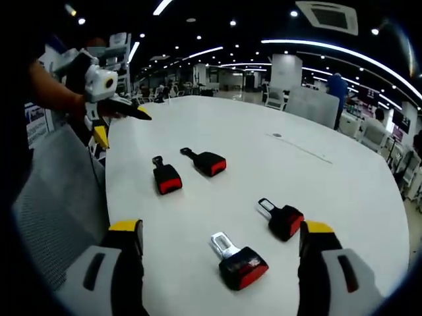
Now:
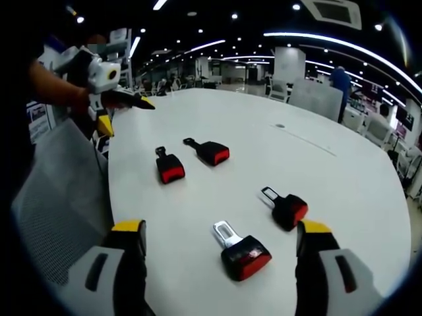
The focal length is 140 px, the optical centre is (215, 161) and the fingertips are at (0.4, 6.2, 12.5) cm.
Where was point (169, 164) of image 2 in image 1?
[166, 175]
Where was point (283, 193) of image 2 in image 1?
[279, 204]
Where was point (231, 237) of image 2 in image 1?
[229, 249]
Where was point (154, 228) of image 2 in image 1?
[152, 238]
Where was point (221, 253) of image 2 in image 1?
[219, 264]
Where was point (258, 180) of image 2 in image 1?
[255, 191]
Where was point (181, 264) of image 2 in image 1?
[180, 274]
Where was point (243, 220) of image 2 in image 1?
[240, 231]
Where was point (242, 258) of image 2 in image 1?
[241, 268]
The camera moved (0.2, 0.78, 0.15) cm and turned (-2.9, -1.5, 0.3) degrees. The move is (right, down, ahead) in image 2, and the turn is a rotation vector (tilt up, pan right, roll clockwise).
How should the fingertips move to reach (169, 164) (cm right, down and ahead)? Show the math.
Match in image 1: (166, 175)
Lens distortion: small
Corrected for the turn = (166, 175) rotated by (2.9, 1.5, -0.3) degrees = (170, 168)
Shift in y = 168 - 164 = 4 px, too small to triangulate
Depth by eye: about 25.6 cm
Right of the camera: about -8.9 cm
Down from the camera: about 0.7 cm
From the fingertips = (right, down, depth) - fingertips = (-8.9, 0.7, 25.6) - (0.4, 6.2, 12.5) = (-9.3, -5.5, 13.1) cm
Between the fingers? no
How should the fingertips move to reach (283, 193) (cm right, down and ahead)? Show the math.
Match in image 1: (279, 204)
Lens distortion: too large to triangulate
Depth by eye: about 23.1 cm
Right of the camera: about 12.4 cm
Down from the camera: about 5.9 cm
From the fingertips = (right, down, depth) - fingertips = (12.4, 5.9, 23.1) - (0.4, 6.2, 12.5) = (12.0, -0.3, 10.6) cm
Between the fingers? no
